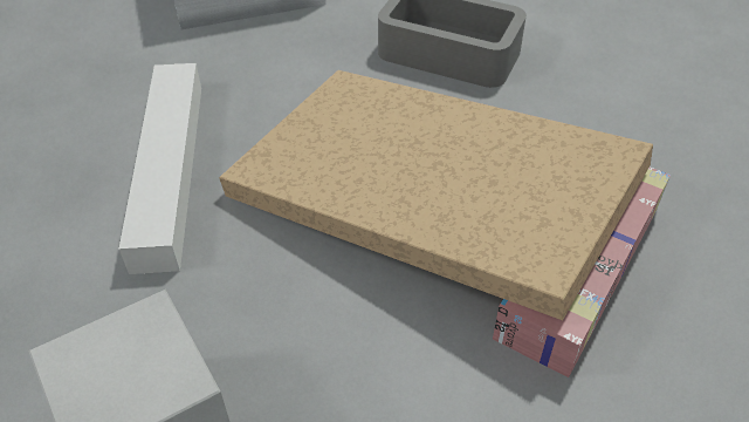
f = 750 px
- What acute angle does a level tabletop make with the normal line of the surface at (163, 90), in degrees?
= 90
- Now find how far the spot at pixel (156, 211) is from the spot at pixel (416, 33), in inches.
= 7.6
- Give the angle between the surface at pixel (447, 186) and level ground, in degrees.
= 9
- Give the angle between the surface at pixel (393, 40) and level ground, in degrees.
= 90
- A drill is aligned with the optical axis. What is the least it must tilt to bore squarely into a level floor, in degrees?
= 43
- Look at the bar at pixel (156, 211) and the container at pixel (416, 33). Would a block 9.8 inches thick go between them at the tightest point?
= No
